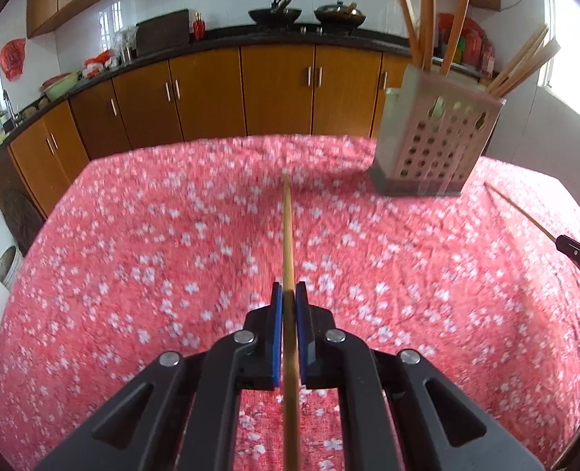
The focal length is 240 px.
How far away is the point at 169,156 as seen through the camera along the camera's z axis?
0.991 feet

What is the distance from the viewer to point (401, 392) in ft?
0.179

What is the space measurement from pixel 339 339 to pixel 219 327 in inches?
4.16

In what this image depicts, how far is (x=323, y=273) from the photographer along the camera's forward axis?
18.2cm

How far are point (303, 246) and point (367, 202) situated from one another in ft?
0.297

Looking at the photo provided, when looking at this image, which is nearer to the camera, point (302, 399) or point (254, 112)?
point (302, 399)

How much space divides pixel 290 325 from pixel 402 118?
0.196 metres

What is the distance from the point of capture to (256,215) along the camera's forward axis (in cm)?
22.5

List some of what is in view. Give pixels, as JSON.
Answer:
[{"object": "chopstick", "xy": [288, 230]}]

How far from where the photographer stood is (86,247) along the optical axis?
0.627ft

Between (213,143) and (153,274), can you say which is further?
(213,143)

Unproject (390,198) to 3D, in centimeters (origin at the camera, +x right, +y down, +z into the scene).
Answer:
(10.9, -4.0, 24.6)

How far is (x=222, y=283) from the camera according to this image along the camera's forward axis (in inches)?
6.90

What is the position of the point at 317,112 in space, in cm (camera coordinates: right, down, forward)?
(15.6, -69.1, 122.5)

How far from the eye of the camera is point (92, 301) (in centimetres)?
15.2

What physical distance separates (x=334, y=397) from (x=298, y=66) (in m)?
1.310

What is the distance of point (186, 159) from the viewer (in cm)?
29.4

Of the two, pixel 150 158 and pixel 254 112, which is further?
pixel 254 112
